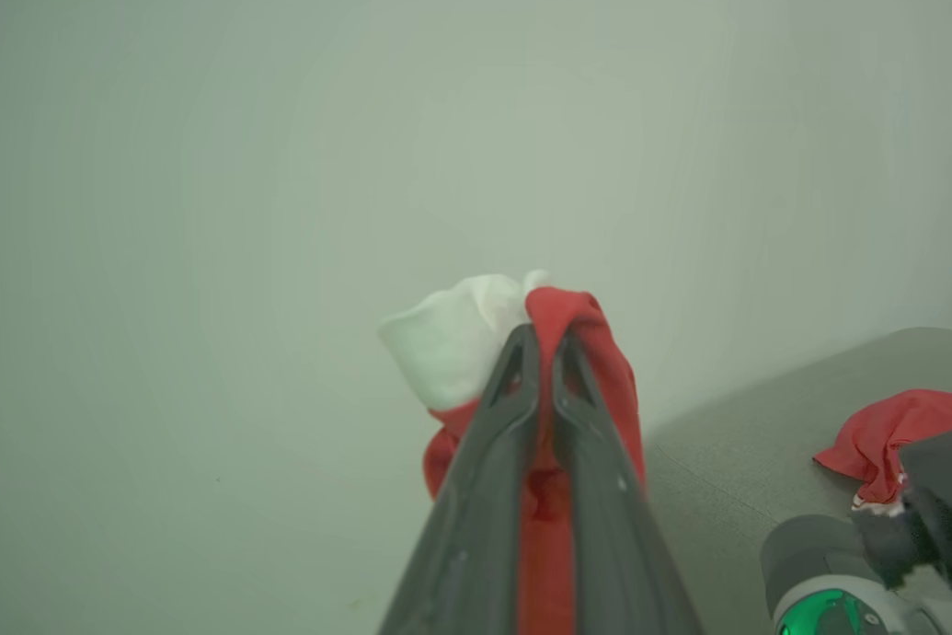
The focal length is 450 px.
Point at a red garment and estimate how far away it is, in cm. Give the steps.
Location: (895, 429)
Edges: (854, 479), (939, 391)
Size in pixels = sqrt((939 - 854)**2 + (479 - 391)**2) = 122 px
True size ~ 13.9 cm
Distance from the camera = focal length * true size / size in pixels = 450 * 13.9 / 122 = 51.3 cm
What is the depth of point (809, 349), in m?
0.93
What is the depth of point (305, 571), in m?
0.50
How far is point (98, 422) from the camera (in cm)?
37.2
